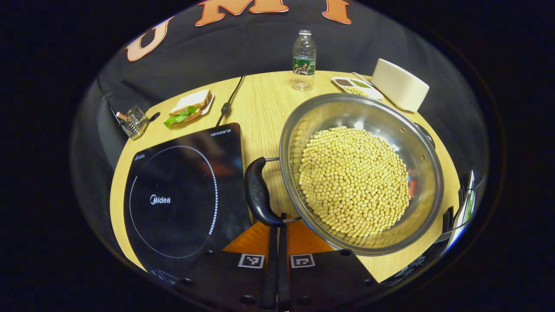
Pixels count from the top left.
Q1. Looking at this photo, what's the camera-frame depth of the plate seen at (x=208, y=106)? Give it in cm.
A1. 27.9 cm

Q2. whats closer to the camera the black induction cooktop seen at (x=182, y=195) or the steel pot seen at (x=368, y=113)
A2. the black induction cooktop

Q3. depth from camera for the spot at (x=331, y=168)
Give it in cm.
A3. 17.1 cm

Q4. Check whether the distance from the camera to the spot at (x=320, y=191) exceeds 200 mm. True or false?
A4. false

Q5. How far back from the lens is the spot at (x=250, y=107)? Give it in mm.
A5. 279 mm

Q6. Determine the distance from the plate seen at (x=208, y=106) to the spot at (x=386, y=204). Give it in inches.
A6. 15.9 in

